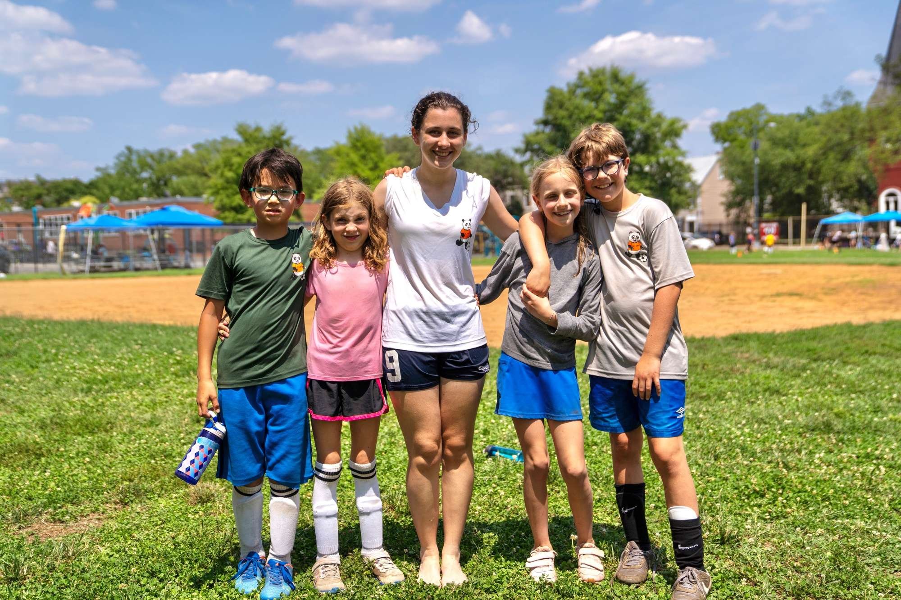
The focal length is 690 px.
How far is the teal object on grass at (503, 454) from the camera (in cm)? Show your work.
Edges: (483, 449), (523, 456)
Actual size: about 28.2 cm
Size in the image = sqrt((523 - 483)^2 + (456 - 449)^2) = 41 px
Depth = focal length * actual size / size in the image = 690 * 28.2 / 41 = 474.6 cm
